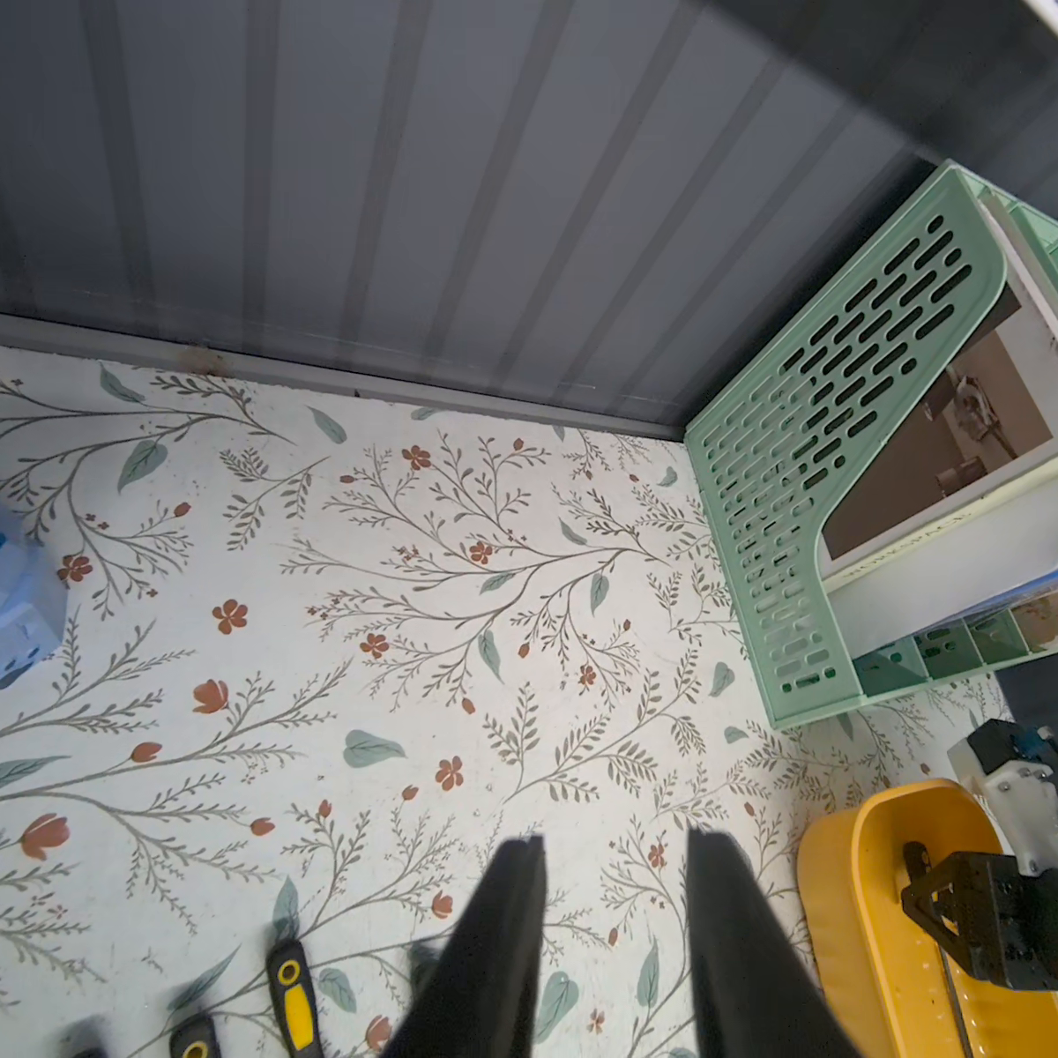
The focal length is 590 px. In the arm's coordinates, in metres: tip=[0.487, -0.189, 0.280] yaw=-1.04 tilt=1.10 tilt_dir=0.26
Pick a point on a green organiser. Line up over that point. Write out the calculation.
Green organiser: at (781, 443)
Spot straight below the gripper: (356, 907)
Offset right in the picture ≈ 0.229 m
Offset up in the picture ≈ 0.283 m
Picture right, in the arm's axes = (cos(yaw), sin(yaw)) = (cos(-1.04), sin(-1.04)) = (0.506, -0.862)
Picture up, in the arm's axes = (-sin(yaw), cos(yaw)) = (0.862, 0.506)
Move = offset right × picture right + offset up × picture up = 0.229 × (0.506, -0.862) + 0.283 × (0.862, 0.506) = (0.360, -0.054) m
New position = tip + move = (0.487, -0.189) + (0.360, -0.054) = (0.847, -0.243) m
Distance to move = √(0.360² + (-0.054)²) = 0.364 m
Lined up to begin with (within 0.02 m)? 0.364 ≥ 0.02, so no
